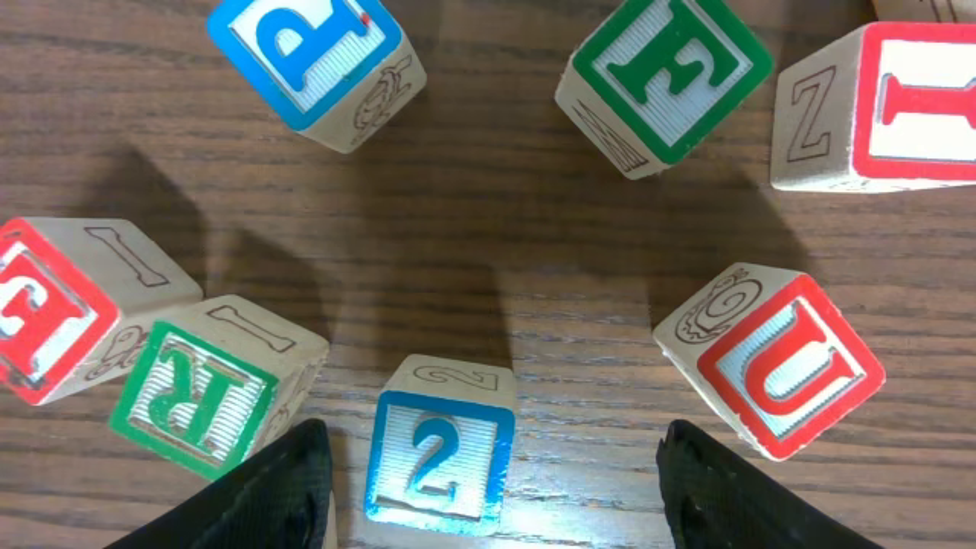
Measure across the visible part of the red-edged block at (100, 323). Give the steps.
True span ≈ 3.8 cm
Opposite edges: (100, 220), (100, 380)
Apparent span = 380 - 220 = 160 px
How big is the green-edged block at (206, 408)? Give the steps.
True span ≈ 2.9 cm
Opposite edges: (133, 373), (256, 433)
Apparent span = sqrt((256 - 133)^2 + (433 - 373)^2) = 137 px
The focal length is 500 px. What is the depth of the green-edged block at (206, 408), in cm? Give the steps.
Distance = focal length * true span / apparent span = 500 * 2.9 / 137 = 10.6 cm
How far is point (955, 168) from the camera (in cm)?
9.7
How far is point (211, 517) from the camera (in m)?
0.062
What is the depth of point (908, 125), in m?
0.095
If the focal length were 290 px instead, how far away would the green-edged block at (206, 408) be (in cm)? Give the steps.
Distance = focal length * true span / apparent span = 290 * 2.9 / 137 = 6.1 cm
